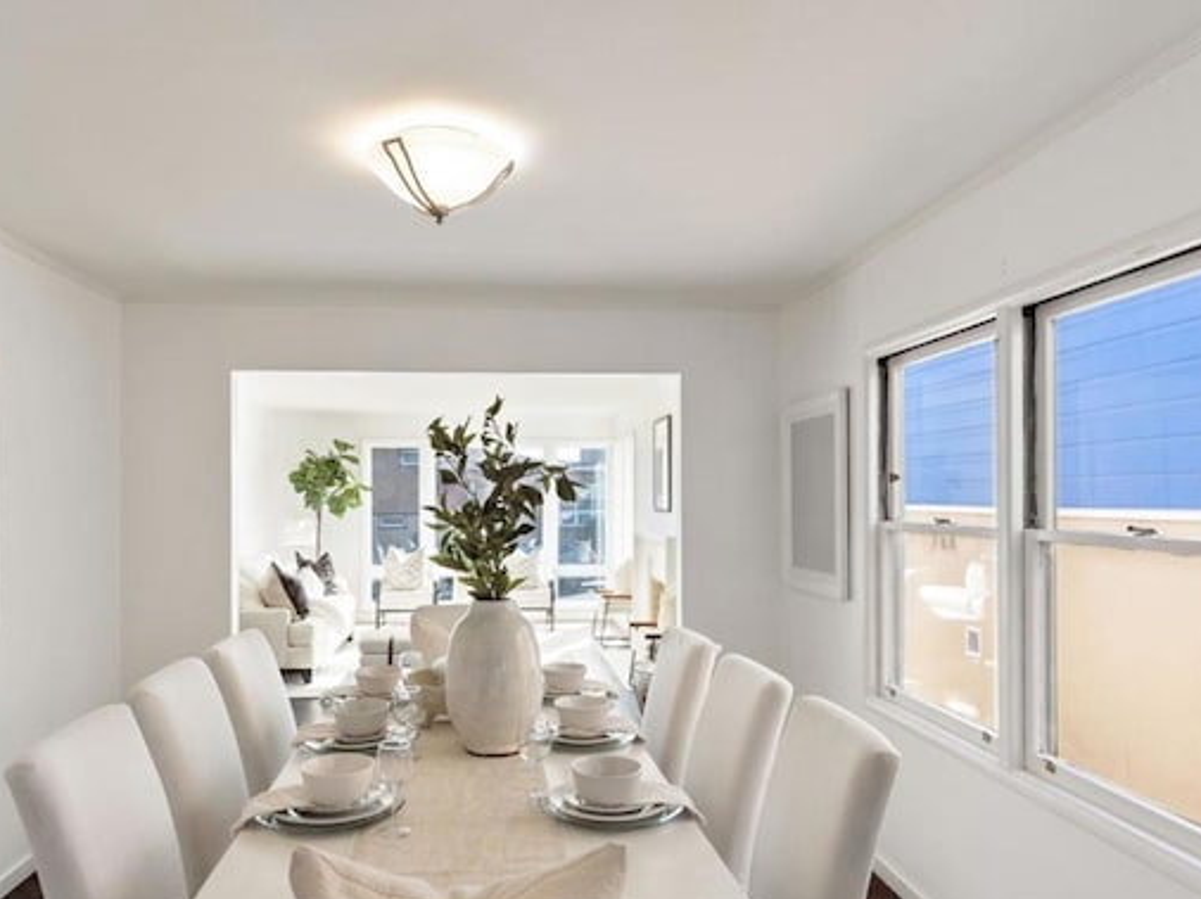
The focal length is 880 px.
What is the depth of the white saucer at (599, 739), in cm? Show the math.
Opposite edges: (549, 741), (638, 736)
True size ≈ 23.7 cm
Size in the image = √((638 − 549)² + (741 − 736)²) = 89 px
Depth = focal length × true size ÷ size in the image = 880 × 23.7 ÷ 89 = 234.3 cm
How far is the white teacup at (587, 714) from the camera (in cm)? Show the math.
Opposite edges: (554, 709), (613, 709)
True size ≈ 15.8 cm
Size in the image = 613 − 554 = 59 px
Depth = focal length × true size ÷ size in the image = 880 × 15.8 ÷ 59 = 235.7 cm
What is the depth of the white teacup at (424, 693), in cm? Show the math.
Opposite edges: (421, 666), (437, 721)
True size ≈ 16.9 cm
Size in the image = √((437 − 421)² + (721 − 666)²) = 57 px
Depth = focal length × true size ÷ size in the image = 880 × 16.9 ÷ 57 = 260.9 cm
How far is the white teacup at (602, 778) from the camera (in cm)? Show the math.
Opposite edges: (571, 780), (641, 780)
True size ≈ 14.1 cm
Size in the image = 641 − 571 = 70 px
Depth = focal length × true size ÷ size in the image = 880 × 14.1 ÷ 70 = 177.3 cm
